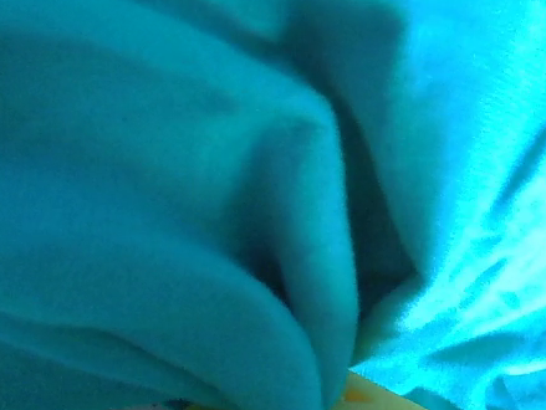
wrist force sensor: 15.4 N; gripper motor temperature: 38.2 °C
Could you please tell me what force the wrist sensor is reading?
The wrist force sensor is reading 15.4 N.
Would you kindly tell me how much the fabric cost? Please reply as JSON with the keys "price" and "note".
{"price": null, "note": "The price of the fabric can't be told from the photo."}
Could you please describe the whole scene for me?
This is a close-up view of soft, rumpled fabric in teal and bright turquoise, which fills nearly the whole picture. Deep folds run through the middle, and the right side is lit much more brightly than the left. A small bit of something yellow shows at the bottom edge.
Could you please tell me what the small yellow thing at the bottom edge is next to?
It is next to the folded blue-green fabric.
Which one's nearer, the point at 301,334 or the surface at 530,270? Answer in a sentence.
It's the point at 301,334.
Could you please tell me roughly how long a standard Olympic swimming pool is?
A standard Olympic swimming pool is 50 metres long.
